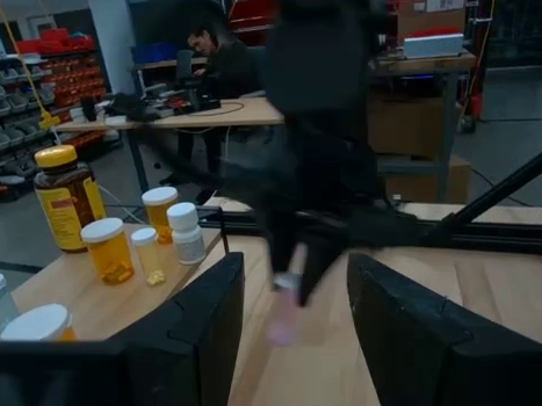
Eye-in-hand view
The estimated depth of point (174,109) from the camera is 2.65 m.
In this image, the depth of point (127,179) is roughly 3.61 m.
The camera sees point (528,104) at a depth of 4.92 m.
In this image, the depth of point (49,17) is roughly 4.71 m.
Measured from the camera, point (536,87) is 5.29 m away.
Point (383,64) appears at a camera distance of 2.28 m.
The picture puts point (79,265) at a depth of 0.47 m.
